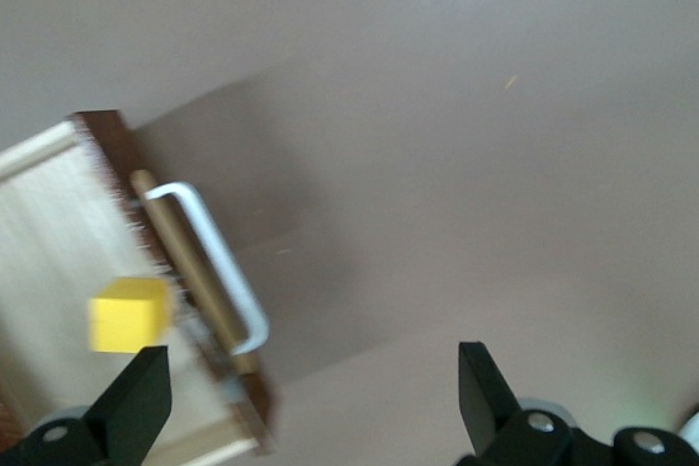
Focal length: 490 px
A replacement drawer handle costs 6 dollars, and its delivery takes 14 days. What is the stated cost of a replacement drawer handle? The stated cost of a replacement drawer handle is 6 dollars.
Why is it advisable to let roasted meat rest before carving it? Resting helps the meat retain more of its juices when it is carved.
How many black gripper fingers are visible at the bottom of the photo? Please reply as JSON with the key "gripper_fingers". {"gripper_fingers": 2}
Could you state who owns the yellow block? The photo cannot reveal that.
Straight-line distance, gripper fingertips to the drawer seen at <13, 249>? (in mm) No need to be exact. 420
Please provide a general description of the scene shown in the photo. The photo shows an open drawer with a pale interior, a brown front and a light-coloured handle, positioned above a plain greyish surface. A yellow block is visible in the drawer. Dark parts of a gripper appear along the lower edge of the view.
I'm aiming for the block seen at <130, 315>: left or right from here? left
